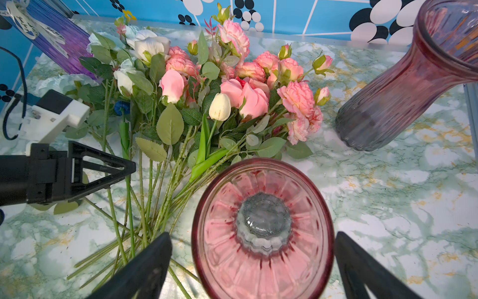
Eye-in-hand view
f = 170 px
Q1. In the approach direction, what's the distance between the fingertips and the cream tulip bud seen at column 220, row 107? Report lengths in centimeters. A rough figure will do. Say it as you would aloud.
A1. twenty-two centimetres

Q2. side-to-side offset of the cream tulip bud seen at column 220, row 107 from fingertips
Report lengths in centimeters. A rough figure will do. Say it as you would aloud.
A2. left five centimetres

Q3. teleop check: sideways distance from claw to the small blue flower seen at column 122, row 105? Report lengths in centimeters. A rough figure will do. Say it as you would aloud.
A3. left thirty centimetres

